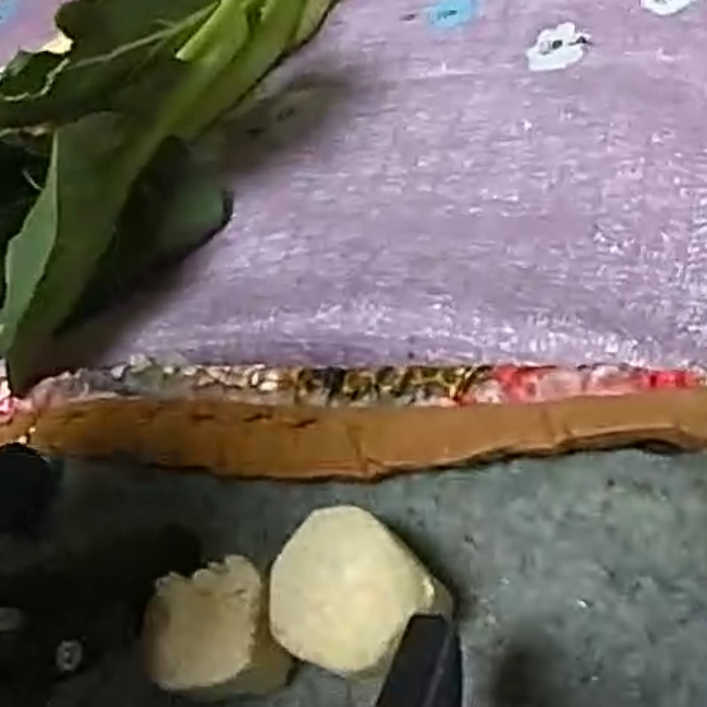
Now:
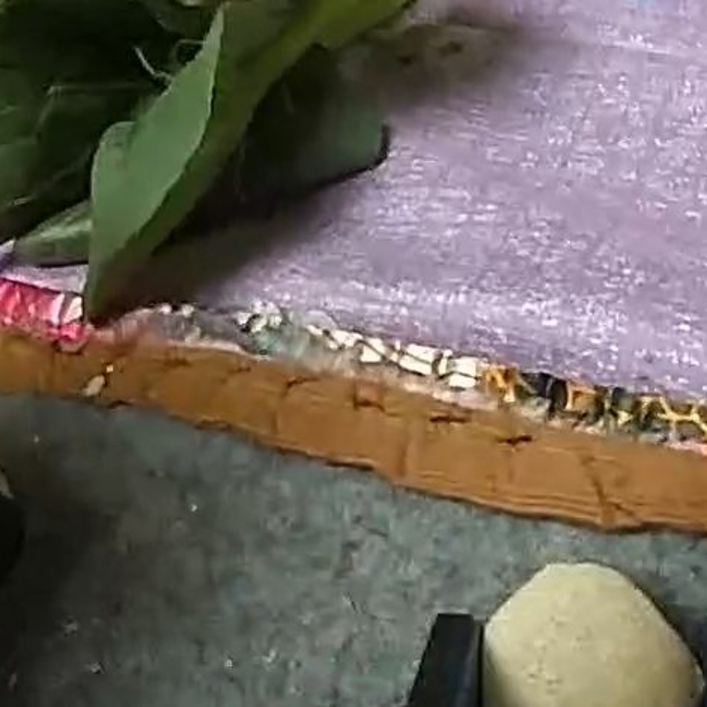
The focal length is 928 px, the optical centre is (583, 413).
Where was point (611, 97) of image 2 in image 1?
[413, 124]
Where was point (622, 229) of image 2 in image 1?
[416, 235]
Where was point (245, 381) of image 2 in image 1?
[121, 418]
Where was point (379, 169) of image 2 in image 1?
[226, 229]
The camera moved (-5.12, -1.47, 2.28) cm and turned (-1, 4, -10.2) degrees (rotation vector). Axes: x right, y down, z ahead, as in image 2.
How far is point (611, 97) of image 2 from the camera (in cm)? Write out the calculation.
Match in image 1: (413, 124)
Lens distortion: too large to triangulate
Depth by eye ≈ 19.9 cm
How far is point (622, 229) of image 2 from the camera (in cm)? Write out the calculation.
Match in image 1: (416, 235)
Lens distortion: small
Corrected for the turn = (416, 235) rotated by (1, -4, 10.2) degrees = (384, 183)
Shift in x = 384 - 622 = -238 px
Pixels from centre = 384 - 583 = -199 px
Depth = (focal length × move right - pixels from centre × move ahead) / shift = (928 × (-5.12) - (-199) × 2.28) / (-238) = (-4751.36 - (-453.72)) / (-238) = -4297.64 / (-238) = 18.1 cm
